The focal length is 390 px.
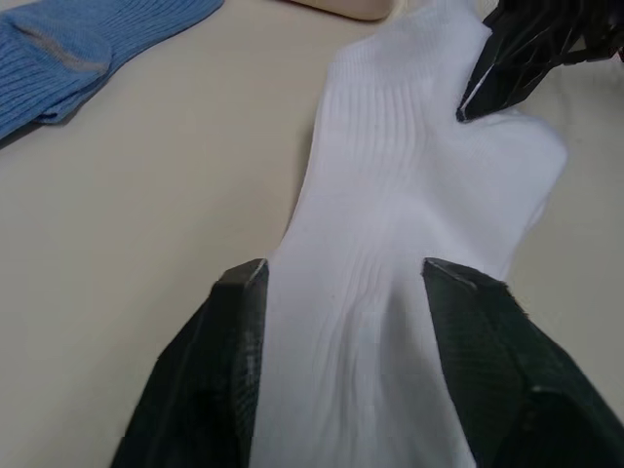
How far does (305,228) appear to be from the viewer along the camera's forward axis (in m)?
0.131

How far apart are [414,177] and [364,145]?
0.025m

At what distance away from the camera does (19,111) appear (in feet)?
0.526

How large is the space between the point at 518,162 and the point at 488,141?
1.3 cm

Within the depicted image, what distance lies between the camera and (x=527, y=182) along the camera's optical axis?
13.9cm

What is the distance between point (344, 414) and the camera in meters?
0.094

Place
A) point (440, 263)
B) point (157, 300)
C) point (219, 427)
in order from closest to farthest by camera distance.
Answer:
point (219, 427), point (440, 263), point (157, 300)

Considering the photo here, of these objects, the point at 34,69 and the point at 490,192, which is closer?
the point at 490,192

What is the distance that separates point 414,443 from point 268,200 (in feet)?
0.334

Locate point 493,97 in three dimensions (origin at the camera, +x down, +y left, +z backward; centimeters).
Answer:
(-5.1, -6.9, -14.4)

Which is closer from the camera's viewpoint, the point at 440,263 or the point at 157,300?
the point at 440,263

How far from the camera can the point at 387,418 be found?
0.094 metres

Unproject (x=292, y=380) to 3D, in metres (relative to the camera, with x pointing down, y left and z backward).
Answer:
(0.037, 0.005, -0.097)

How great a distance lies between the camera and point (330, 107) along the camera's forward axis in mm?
157

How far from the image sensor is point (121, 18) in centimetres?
22.8

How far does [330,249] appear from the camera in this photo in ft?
0.416

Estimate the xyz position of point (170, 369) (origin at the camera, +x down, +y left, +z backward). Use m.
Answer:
(0.022, 0.022, -0.061)

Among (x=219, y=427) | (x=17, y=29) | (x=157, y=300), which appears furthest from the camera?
(x=17, y=29)

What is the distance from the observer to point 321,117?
15.7 cm

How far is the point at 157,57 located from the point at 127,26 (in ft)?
0.096

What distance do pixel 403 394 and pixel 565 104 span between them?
26.1 centimetres

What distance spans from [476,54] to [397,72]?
29 mm

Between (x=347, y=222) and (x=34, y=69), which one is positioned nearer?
(x=347, y=222)
